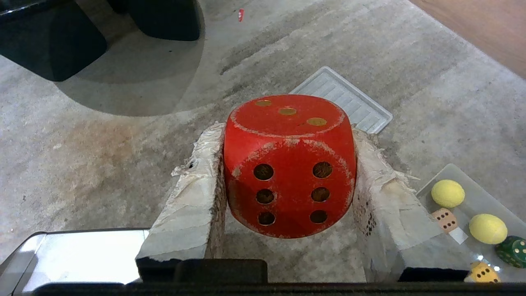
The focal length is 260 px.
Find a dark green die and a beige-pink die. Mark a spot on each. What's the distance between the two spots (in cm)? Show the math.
Dark green die: at (511, 250), depth ≈ 54.5 cm
Beige-pink die: at (444, 218), depth ≈ 57.3 cm
Offset in the image plane ≈ 13.5 cm
Depth offset = 57.3 - 54.5 = 2.8 cm
Distance = √(offset in the image plane² + depth offset²) = √(13.5² + 2.8²) = 13.8 cm
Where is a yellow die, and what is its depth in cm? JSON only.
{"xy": [483, 273], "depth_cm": 52.9}
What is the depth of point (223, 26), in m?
0.958
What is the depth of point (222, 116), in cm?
78.6
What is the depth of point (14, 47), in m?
0.760
